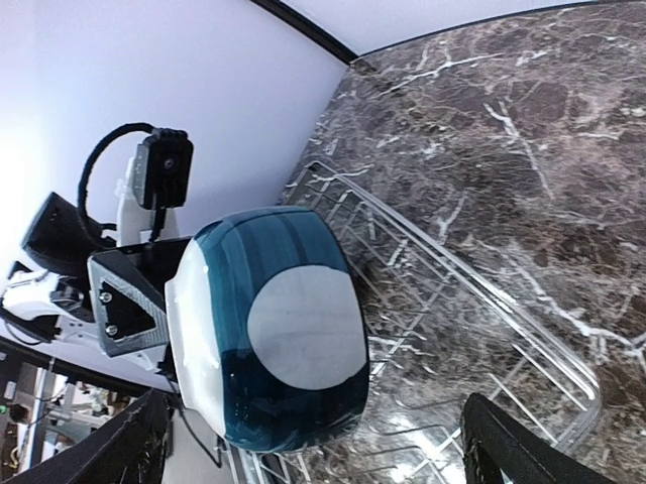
### Which of these two is further from the camera: the spot at pixel (379,176), the spot at pixel (534,418)?
(A) the spot at pixel (379,176) (B) the spot at pixel (534,418)
A

### Depth-wise, the spot at pixel (168,17) or the spot at pixel (451,469): which comes first?
(A) the spot at pixel (168,17) (B) the spot at pixel (451,469)
B

### Could you estimate how far the spot at pixel (280,312) is from the camera?
(A) 11.2 centimetres (B) 18.0 centimetres
A

### depth of the spot at pixel (246,172)
(A) 77.3 centimetres (B) 147.3 centimetres
A

### I'd like the distance from the camera to the spot at pixel (604,227).
(A) 7.6 centimetres (B) 10.7 centimetres (C) 15.1 centimetres (D) 21.2 centimetres
D

